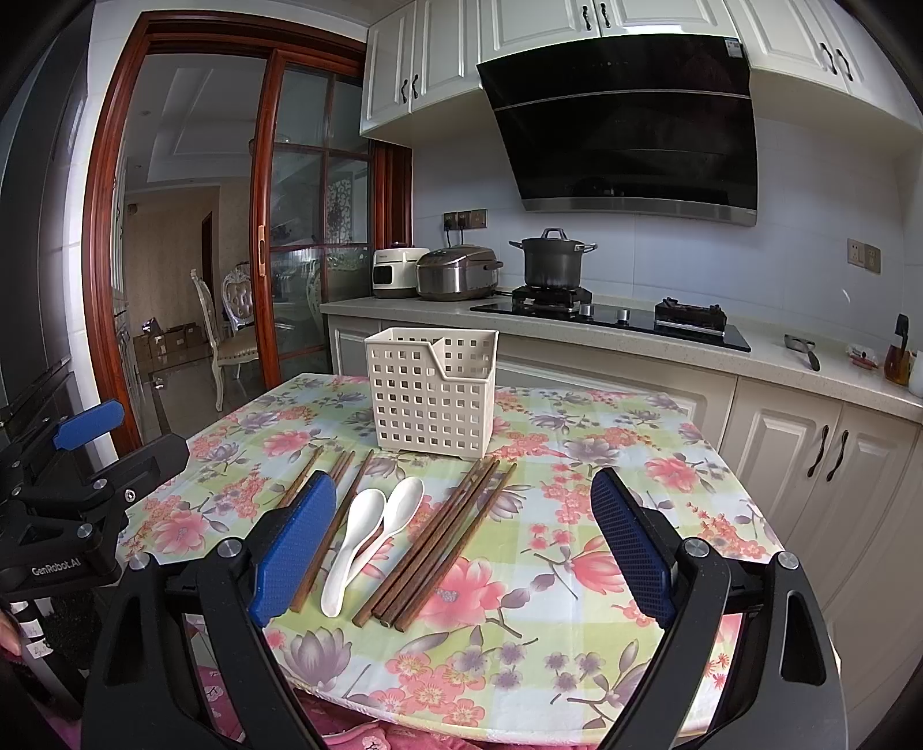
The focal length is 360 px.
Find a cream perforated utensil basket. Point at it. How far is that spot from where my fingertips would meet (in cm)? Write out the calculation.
Where the fingertips would meet: at (466, 479), depth ≈ 12.9 cm
Cream perforated utensil basket: at (433, 393), depth ≈ 41.0 cm
Forward = object depth - fingertip depth = 41.0 - 12.9 = 28.1 cm
Right of the fingertips ≈ -3.6 cm
Down from the fingertips ≈ -2.3 cm
Distance = sqrt(forward^2 + right^2 + down^2) = sqrt(28.1^2 + (-3.6)^2 + (-2.3)^2) = 28.4 cm
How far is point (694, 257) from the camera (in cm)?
103.1
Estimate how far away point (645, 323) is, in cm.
86.3
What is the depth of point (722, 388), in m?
0.63
